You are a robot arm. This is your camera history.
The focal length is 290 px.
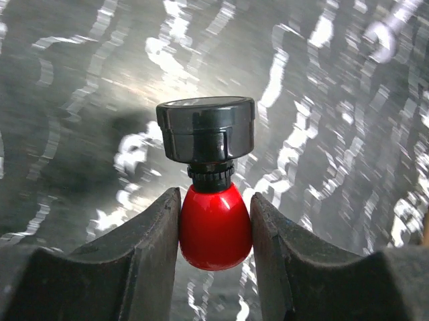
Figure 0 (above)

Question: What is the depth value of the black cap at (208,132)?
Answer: 10.7 centimetres.

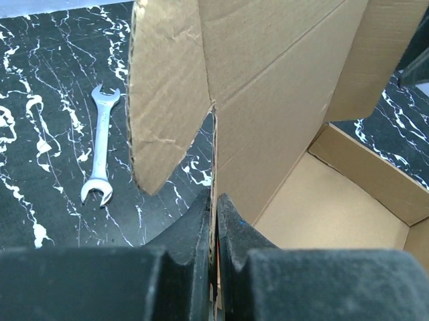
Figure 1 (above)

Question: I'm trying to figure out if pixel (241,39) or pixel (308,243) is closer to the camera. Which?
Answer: Pixel (241,39).

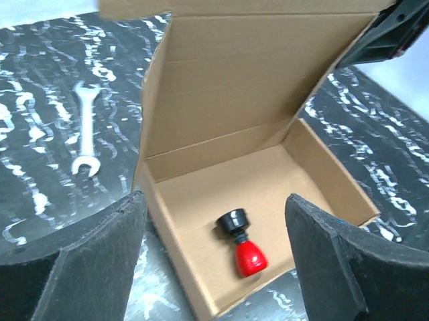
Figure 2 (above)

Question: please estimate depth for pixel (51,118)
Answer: 42.7 centimetres.

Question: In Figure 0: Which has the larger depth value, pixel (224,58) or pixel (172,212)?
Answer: Pixel (224,58).

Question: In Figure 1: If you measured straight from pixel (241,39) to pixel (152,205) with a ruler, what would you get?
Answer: 25.6 centimetres.

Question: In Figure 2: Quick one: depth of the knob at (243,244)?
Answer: 34.8 centimetres.

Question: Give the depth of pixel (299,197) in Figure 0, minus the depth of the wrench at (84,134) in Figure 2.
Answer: -14.9 centimetres.

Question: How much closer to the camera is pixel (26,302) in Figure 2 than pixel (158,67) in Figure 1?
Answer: 2.1 centimetres.

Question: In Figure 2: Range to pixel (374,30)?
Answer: 32.9 centimetres.

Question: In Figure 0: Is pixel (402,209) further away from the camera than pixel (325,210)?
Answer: Yes.

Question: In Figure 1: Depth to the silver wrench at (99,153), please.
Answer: 35.4 centimetres.

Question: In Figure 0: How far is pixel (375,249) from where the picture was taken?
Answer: 33.1 centimetres.

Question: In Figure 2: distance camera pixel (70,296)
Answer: 7.5 centimetres.

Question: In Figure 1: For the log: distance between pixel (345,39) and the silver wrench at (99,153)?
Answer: 29.1 centimetres.

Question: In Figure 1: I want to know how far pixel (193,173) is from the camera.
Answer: 37.1 centimetres.

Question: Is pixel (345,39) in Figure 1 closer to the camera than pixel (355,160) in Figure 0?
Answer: Yes.

